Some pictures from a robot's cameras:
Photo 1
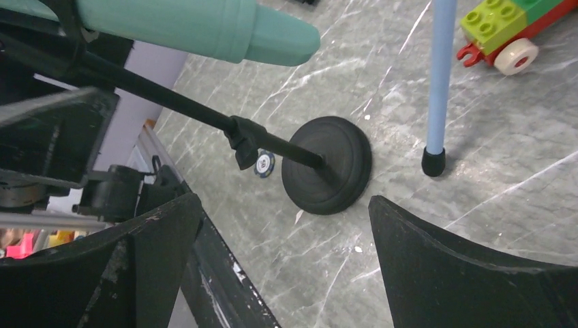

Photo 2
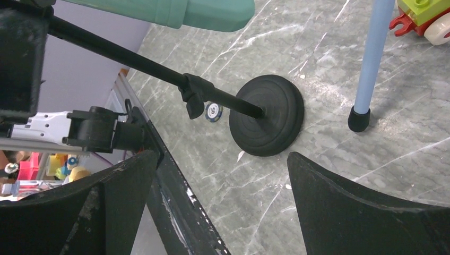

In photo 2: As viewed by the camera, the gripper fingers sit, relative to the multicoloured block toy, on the left.
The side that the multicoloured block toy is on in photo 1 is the right.
